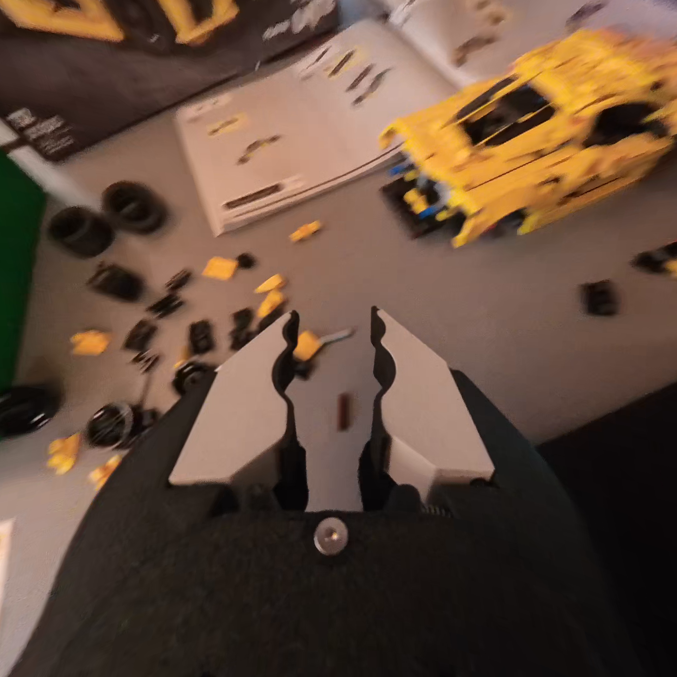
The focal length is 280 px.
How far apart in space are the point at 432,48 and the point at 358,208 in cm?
20.5

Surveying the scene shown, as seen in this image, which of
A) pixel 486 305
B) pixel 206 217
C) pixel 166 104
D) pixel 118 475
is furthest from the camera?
pixel 166 104

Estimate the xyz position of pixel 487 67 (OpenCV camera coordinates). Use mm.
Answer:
(145, -263, 276)

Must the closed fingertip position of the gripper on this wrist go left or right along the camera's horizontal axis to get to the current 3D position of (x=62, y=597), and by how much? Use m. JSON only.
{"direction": "left", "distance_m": 0.044}

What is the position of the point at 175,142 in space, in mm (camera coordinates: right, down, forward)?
(-176, -211, 306)

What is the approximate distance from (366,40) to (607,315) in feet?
1.178

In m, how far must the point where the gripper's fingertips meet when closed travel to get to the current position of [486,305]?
0.120

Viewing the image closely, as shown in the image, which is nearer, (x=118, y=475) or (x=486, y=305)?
(x=118, y=475)

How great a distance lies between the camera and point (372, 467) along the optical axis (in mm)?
175

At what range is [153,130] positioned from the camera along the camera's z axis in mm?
317

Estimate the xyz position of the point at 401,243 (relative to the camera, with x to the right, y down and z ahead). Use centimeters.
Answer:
(5.1, -7.7, 23.1)

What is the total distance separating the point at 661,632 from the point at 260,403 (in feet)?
0.627

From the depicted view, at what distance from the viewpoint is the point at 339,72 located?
302 millimetres

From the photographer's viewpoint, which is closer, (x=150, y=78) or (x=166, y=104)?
(x=150, y=78)

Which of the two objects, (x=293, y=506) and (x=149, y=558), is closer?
(x=149, y=558)

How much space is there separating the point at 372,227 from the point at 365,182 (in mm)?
52

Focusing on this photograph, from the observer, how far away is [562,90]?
0.180 meters

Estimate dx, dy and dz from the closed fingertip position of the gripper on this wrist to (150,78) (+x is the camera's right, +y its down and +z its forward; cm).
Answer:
(-19.9, -26.1, 14.8)

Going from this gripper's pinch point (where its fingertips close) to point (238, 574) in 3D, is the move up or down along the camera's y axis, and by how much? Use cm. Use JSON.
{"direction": "down", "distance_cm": 5.2}

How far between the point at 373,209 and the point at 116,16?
29.6cm

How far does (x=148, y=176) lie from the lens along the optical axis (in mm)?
292

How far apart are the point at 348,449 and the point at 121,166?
0.367 m

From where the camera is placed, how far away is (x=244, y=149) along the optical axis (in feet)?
0.934

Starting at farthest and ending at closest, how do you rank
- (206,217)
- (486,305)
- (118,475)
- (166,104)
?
(166,104) → (206,217) → (486,305) → (118,475)

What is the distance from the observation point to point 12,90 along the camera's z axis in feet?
0.855

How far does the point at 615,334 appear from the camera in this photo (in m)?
0.188

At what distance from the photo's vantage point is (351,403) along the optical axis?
0.191m
